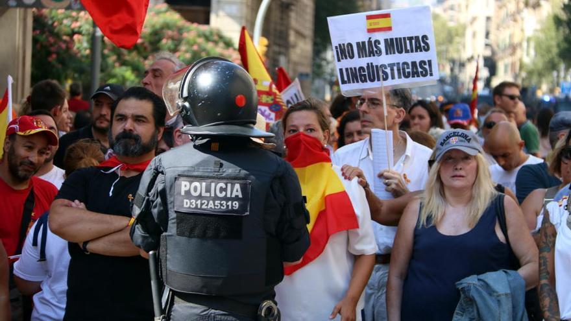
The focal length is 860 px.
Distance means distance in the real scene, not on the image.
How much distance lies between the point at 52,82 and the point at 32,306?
3.15 m

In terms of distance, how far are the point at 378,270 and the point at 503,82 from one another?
6736 millimetres

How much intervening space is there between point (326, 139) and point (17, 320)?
2150mm

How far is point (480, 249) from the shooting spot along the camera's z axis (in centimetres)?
465

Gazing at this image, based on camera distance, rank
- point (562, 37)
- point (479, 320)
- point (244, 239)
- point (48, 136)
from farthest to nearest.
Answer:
1. point (562, 37)
2. point (48, 136)
3. point (479, 320)
4. point (244, 239)

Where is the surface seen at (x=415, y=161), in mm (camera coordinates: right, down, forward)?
(862, 9, 5703)

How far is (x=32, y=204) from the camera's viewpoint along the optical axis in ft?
17.8

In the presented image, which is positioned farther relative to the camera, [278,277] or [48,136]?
[48,136]

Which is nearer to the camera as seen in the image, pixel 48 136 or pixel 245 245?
pixel 245 245

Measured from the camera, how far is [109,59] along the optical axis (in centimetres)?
1694

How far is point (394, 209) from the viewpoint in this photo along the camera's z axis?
17.1 feet

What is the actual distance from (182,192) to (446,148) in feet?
6.52

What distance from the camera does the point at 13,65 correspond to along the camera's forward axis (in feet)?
34.9

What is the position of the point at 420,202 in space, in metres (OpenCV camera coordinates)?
(0.78, 0.24, 4.96)

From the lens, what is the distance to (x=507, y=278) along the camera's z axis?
4523mm

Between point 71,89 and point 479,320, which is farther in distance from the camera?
point 71,89

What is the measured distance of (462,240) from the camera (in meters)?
4.69

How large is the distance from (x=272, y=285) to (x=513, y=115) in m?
8.17

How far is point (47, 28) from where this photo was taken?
50.3 feet

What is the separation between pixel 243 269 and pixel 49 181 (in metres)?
3.12

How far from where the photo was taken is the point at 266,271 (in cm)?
356

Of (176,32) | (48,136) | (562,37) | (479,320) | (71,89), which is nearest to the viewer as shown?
(479,320)

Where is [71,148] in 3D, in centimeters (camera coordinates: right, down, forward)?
(-148, -9, 595)
